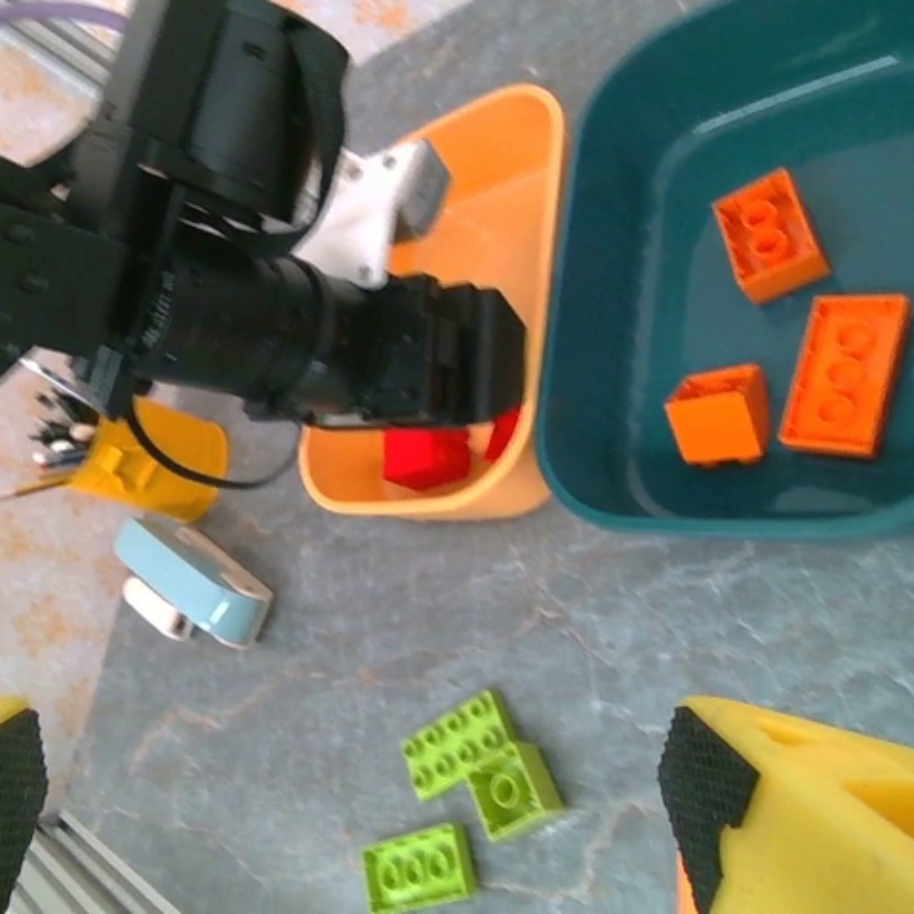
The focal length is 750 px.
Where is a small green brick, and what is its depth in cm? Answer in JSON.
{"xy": [516, 794], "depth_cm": 33.1}
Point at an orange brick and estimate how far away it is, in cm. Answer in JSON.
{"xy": [855, 332], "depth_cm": 29.6}
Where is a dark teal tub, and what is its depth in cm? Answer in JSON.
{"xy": [829, 90], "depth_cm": 34.3}
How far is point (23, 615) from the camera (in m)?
0.70
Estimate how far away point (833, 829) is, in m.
0.06
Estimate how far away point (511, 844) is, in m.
0.35
